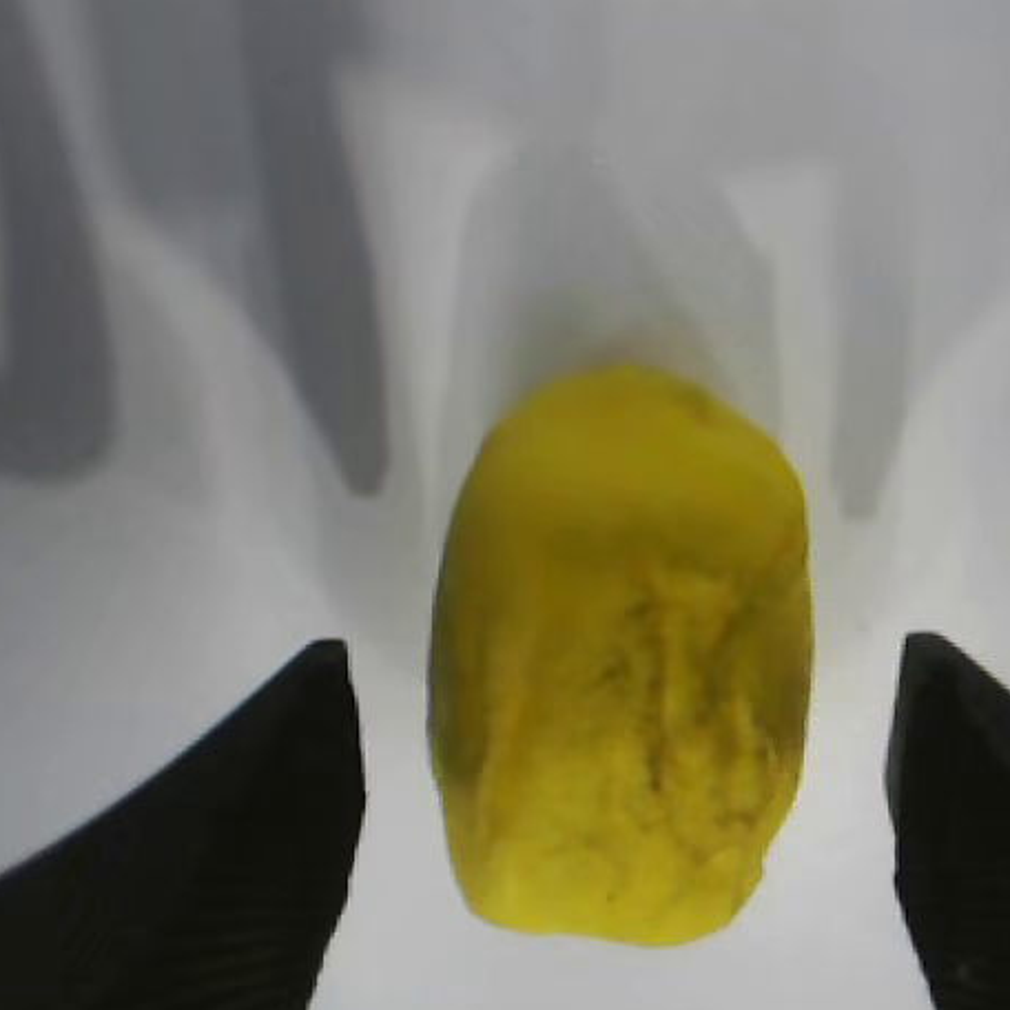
Q1. Could you tell me the width of the lemon at pixel (621,658)?
A1. approx. 4.3 cm

Q2. What is the depth value of the lemon at pixel (621,658)?
A2. approx. 11.3 cm

Q3. real length of the lemon at pixel (621,658)?
A3. approx. 6.4 cm

